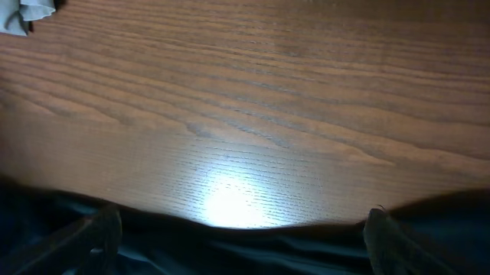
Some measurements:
How much farther forward along the gripper's axis is the black garment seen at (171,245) than the fingertips in centimetres? Tell me briefly.
Answer:
Around 13.1 centimetres forward.
Tool frame: the black garment's up/down offset from the tool axis in centimetres? Tell me briefly.
Answer:
I'd say 15.8 centimetres down.
How far to the left or right of where the gripper is pointing is the black garment in centimetres? Tell me briefly.
Answer:
8.2 centimetres left, approximately.
